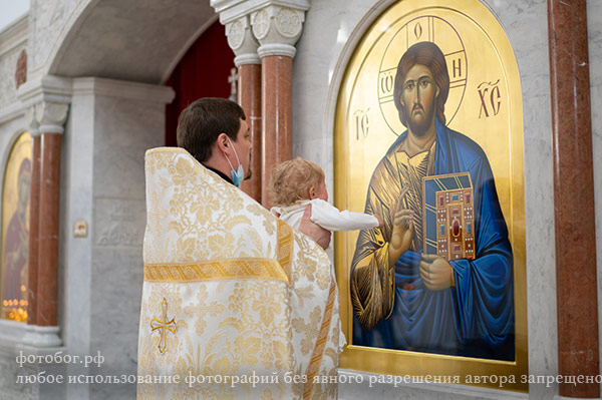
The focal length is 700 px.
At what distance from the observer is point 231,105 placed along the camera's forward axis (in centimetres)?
203

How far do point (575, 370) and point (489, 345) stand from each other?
22.7 inches

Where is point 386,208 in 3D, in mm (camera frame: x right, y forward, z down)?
(477, 3904, 45)

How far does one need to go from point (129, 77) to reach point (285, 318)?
604 centimetres

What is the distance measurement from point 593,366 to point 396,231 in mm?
1302

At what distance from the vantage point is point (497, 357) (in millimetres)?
3305

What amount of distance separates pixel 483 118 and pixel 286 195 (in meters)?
1.09

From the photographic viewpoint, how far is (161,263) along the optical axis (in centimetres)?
201

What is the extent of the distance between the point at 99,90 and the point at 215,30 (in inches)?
53.5

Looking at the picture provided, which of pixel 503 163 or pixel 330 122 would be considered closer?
pixel 503 163

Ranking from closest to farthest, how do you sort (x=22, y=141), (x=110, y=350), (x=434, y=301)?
(x=434, y=301), (x=110, y=350), (x=22, y=141)

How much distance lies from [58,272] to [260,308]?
5824mm

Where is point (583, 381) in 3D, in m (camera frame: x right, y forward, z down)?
(1.12, 2.80, 0.72)

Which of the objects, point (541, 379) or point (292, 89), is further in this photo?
point (292, 89)

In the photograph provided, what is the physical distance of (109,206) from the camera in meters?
7.21

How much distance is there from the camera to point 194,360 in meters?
1.92

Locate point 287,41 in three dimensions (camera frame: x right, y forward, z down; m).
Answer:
(-0.09, 4.49, -1.01)

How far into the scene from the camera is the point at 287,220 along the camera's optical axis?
3.06 meters

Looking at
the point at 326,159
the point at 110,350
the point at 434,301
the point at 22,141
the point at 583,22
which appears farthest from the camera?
the point at 22,141

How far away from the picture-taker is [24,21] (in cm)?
794

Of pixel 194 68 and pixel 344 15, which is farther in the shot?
pixel 194 68

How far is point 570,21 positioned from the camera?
2.92 metres

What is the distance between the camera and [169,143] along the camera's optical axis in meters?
7.61
